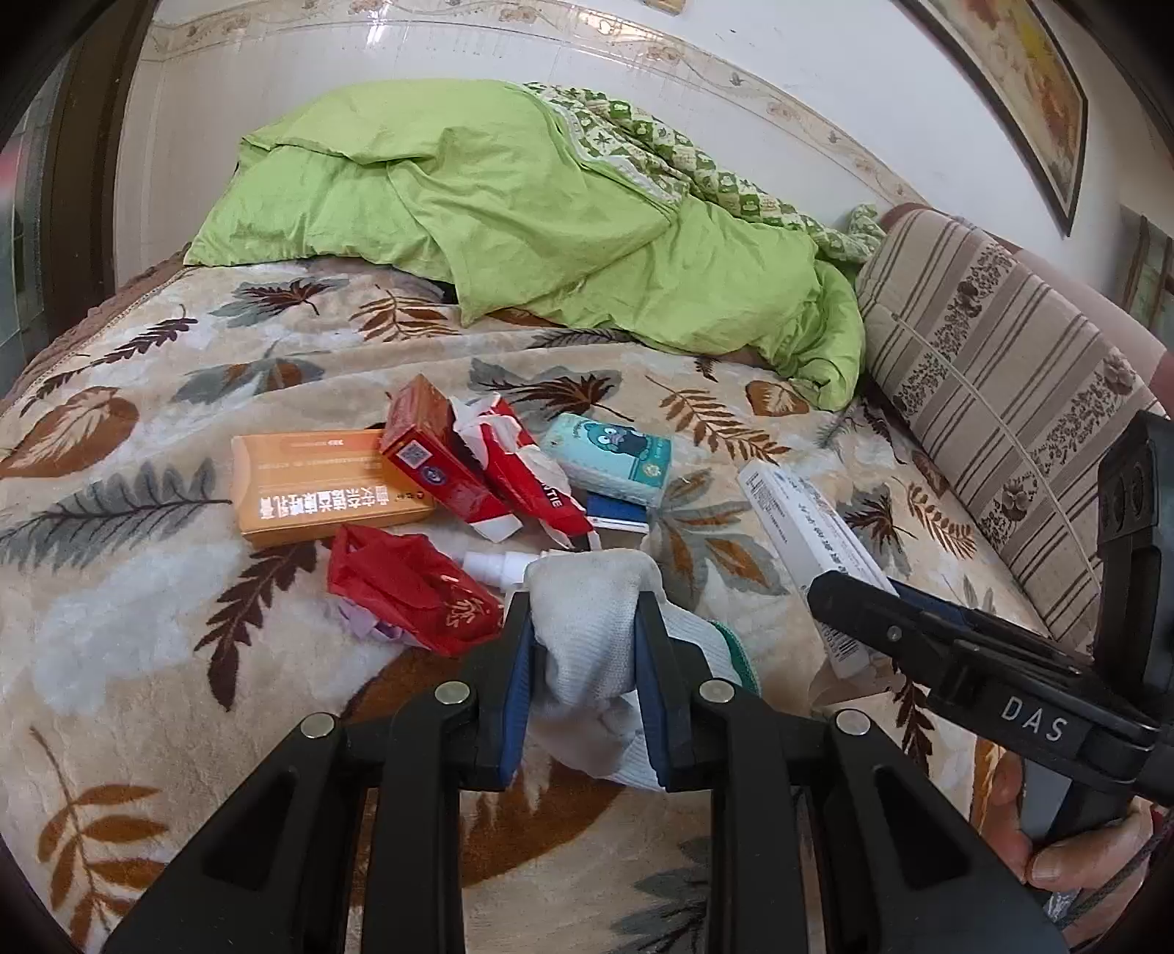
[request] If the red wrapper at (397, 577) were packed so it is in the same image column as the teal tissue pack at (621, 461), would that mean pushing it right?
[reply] Yes
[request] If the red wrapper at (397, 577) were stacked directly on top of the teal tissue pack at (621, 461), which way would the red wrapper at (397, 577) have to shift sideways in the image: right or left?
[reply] Right
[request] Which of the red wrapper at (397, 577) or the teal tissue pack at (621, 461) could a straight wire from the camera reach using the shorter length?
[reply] The red wrapper
